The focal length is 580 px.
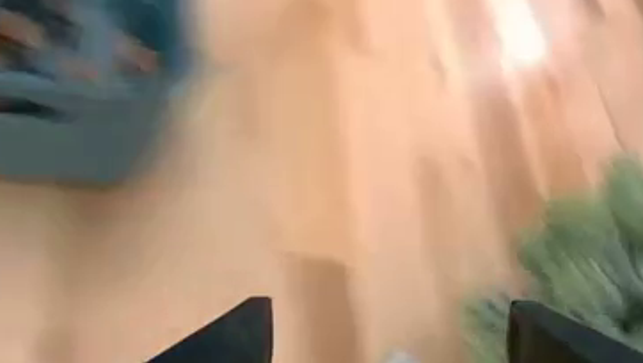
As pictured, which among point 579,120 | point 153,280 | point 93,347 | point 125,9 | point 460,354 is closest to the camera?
point 93,347

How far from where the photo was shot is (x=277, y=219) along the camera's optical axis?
11.37 inches

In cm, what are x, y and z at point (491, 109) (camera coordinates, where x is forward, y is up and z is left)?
(40.3, 5.0, -11.9)

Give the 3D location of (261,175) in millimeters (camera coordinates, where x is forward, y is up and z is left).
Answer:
(300, 3, 30)

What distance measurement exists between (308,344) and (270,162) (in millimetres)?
100

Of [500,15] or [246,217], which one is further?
[500,15]

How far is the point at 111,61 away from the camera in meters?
0.30

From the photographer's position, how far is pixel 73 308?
230mm

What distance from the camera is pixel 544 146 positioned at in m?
0.40

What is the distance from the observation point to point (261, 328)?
9.0 centimetres

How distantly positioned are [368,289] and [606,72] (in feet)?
1.11

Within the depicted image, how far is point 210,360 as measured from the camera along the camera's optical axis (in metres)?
0.08

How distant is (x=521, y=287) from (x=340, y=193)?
0.386 ft

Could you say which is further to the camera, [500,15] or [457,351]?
[500,15]

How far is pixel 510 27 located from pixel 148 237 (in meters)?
0.35

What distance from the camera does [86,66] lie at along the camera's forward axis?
292 millimetres

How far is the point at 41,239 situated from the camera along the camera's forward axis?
24.2 cm

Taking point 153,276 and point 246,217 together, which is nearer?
point 153,276

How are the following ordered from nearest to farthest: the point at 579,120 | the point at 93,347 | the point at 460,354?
the point at 93,347, the point at 460,354, the point at 579,120

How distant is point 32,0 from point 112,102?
0.458ft

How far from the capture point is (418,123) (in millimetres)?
367

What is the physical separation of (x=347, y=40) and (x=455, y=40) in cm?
9.6

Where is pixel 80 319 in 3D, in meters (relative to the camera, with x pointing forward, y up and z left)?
(0.229, -0.055, 0.096)
